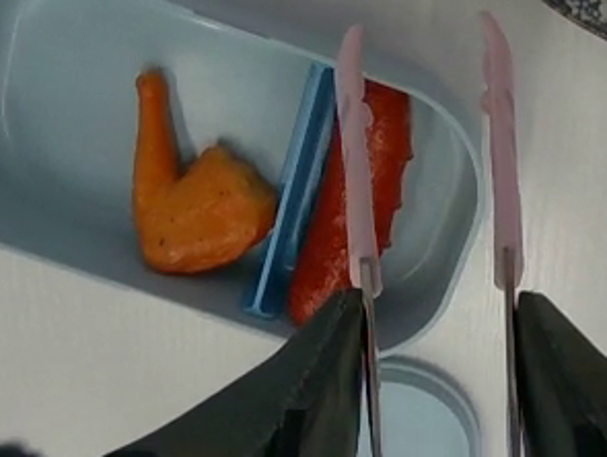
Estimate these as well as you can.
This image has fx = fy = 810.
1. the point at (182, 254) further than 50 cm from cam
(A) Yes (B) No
B
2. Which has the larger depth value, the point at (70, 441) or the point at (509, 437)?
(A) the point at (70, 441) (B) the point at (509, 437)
A
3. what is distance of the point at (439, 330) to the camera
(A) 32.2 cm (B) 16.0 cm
A
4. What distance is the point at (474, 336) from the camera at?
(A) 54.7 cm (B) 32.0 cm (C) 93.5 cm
B
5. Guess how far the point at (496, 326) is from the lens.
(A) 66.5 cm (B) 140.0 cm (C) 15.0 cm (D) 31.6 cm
D
